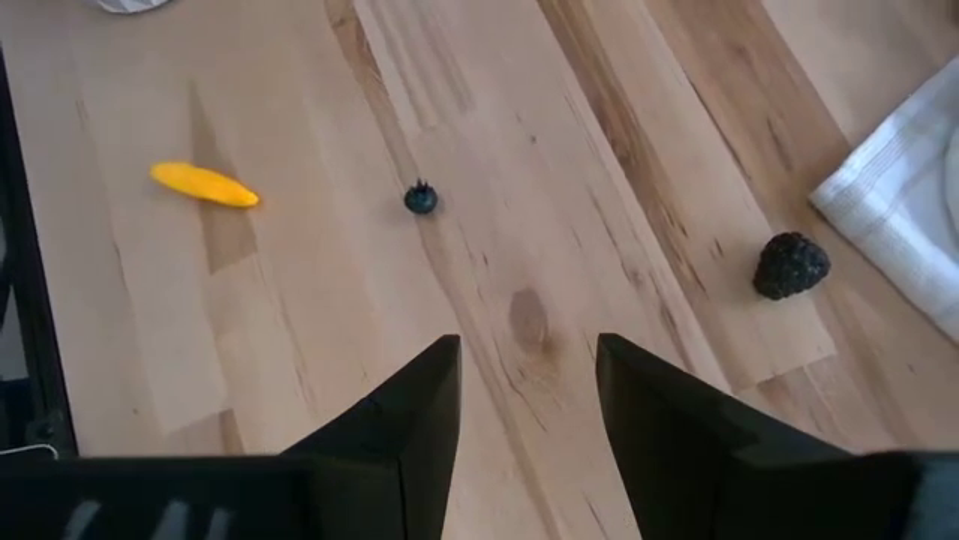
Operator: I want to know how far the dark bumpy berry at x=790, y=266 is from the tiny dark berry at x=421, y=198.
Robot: 154 millimetres
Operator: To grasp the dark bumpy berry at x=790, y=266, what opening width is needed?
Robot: 27 millimetres
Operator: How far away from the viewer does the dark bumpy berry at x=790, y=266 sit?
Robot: 182 millimetres
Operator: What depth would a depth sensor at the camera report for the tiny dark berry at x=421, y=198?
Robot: 224 millimetres
